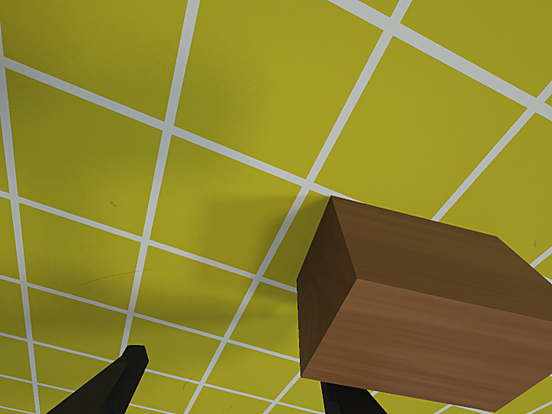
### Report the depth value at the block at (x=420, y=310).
5.9cm

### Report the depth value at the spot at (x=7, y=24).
6.6cm

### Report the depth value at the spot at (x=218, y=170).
8.4cm

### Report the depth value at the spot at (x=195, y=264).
10.5cm

